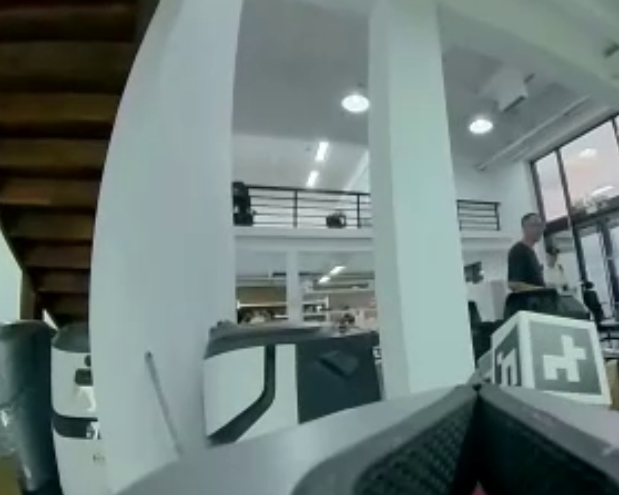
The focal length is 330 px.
Tell me if the spot at pixel (382, 1) is farther away than the spot at pixel (429, 218). Reply YES or NO. Answer: YES
camera to the spot at pixel (407, 109) distance pls
Give it in centimetres. Answer: 100.4 cm
Compare the depth of the spot at pixel (427, 54) and the spot at pixel (302, 387); which is closer to the camera? Answer: the spot at pixel (427, 54)
What's the straight distance from the spot at pixel (429, 218) over to the spot at pixel (333, 402) in centimetres? Answer: 78.5 cm
